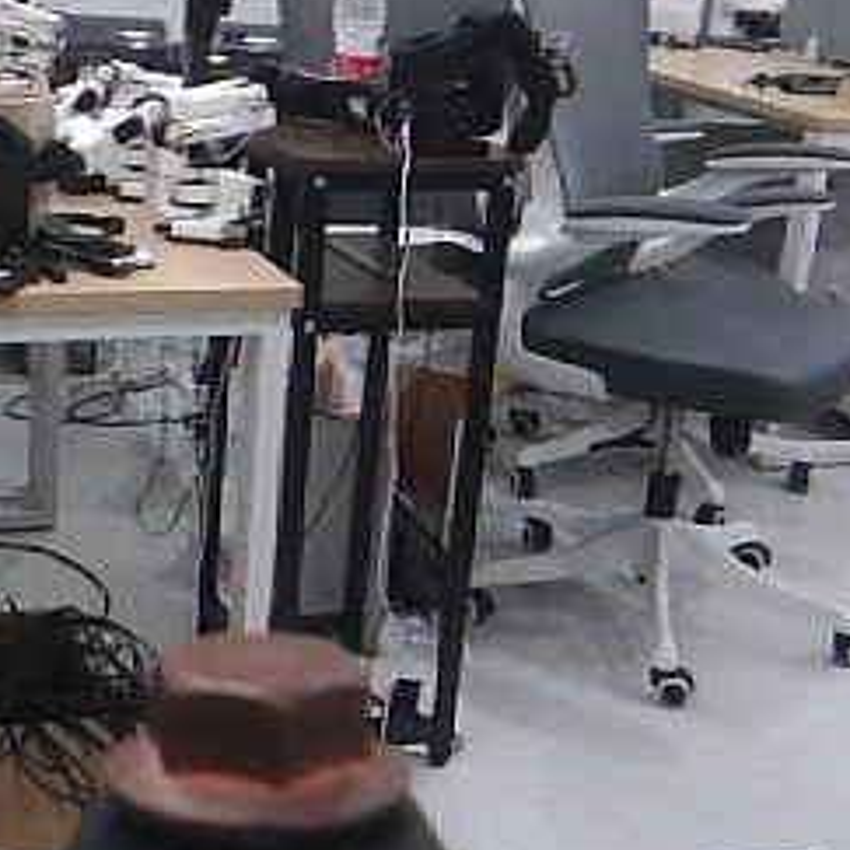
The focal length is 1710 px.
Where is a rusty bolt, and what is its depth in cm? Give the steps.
Position in the image: (260, 739)
Edge pixels: (257, 638), (257, 827)
Span in pixels = 827 - 638 = 189 px
Physical span ~ 1.2 cm
Depth = focal length * physical span / span in pixels = 1710 * 1.2 / 189 = 10.9 cm
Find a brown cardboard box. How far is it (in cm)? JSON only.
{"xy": [5, 809], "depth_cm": 189.5}
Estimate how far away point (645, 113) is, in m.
2.649
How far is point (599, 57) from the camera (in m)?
2.549
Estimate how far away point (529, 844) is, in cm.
213.0
